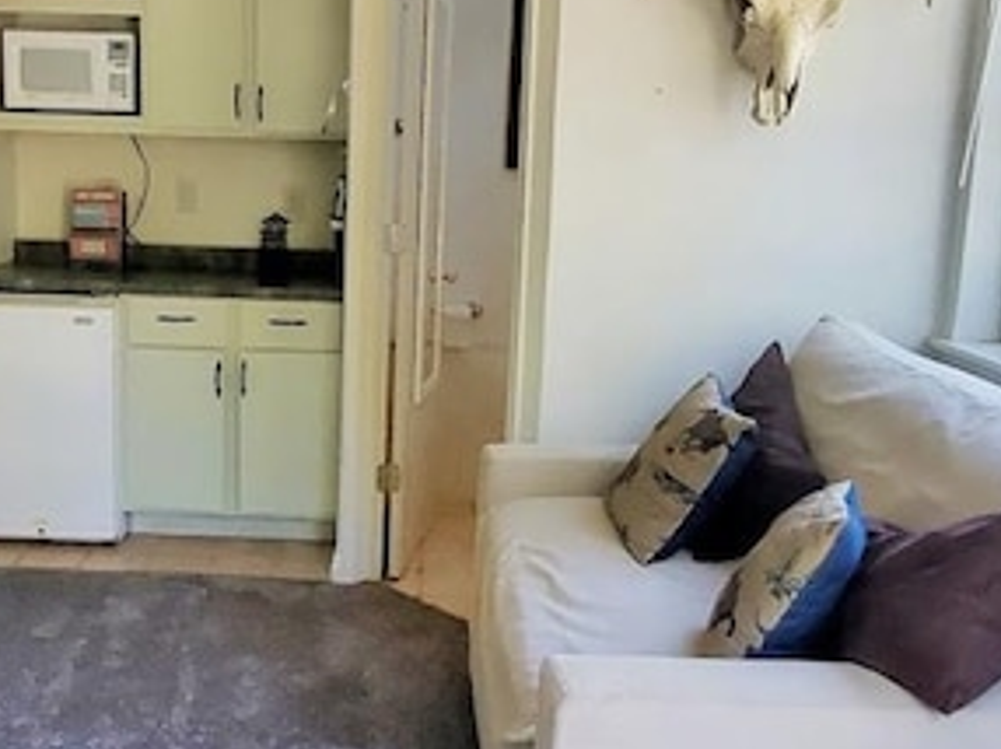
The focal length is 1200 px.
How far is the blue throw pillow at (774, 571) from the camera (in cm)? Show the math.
Opposite edges: (842, 482), (748, 660)
Physical size ~ 29.8 cm
Size in the image = sqrt((842 - 748)**2 + (660 - 482)**2) = 201 px
Depth = focal length * physical size / size in the image = 1200 * 29.8 / 201 = 177.9 cm
